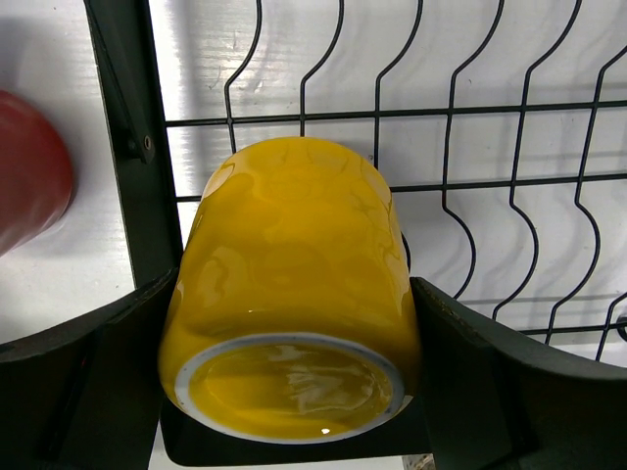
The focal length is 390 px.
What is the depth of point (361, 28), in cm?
19.3
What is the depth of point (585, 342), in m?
0.257
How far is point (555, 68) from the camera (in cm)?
20.1
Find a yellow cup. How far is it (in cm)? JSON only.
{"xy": [290, 347], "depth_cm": 9.0}
